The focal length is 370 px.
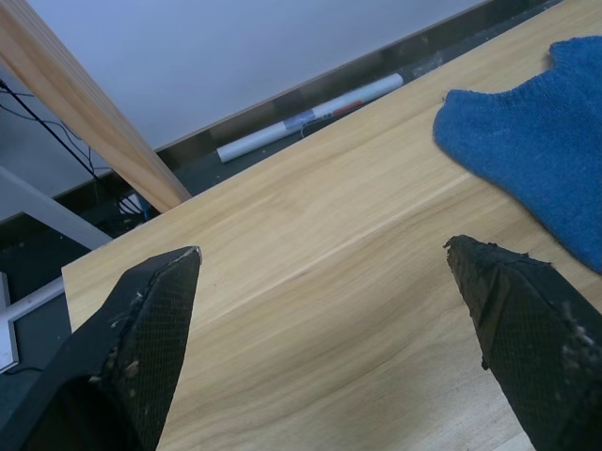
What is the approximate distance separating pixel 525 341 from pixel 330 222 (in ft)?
0.70

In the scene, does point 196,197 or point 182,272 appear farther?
point 196,197

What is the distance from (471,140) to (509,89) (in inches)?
2.91

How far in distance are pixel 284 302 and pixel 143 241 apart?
142 millimetres

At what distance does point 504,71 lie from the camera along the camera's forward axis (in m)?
0.32

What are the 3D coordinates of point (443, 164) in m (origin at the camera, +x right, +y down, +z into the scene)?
(0.109, -0.045, 0.285)

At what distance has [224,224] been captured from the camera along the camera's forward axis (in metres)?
0.31

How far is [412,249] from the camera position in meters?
0.26

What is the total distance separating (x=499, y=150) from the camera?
271mm

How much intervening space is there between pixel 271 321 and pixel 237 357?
0.03 m

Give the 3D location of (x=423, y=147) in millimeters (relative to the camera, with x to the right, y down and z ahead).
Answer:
(98, -60, 296)

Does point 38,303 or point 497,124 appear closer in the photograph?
point 497,124

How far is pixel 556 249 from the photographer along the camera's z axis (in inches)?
9.36

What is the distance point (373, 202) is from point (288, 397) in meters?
0.15

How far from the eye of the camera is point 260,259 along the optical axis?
0.923ft

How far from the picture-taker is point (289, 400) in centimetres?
22.4

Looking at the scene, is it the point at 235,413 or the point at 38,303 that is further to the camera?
the point at 38,303

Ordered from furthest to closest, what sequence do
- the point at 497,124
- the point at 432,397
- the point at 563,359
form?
1. the point at 497,124
2. the point at 432,397
3. the point at 563,359

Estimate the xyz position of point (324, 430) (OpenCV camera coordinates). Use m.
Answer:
(0.014, 0.120, 0.213)

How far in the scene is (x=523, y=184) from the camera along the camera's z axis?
253mm

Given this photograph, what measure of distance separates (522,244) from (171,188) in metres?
0.28

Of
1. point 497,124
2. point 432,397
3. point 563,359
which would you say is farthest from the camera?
point 497,124

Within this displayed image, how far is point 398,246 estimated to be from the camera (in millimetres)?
261
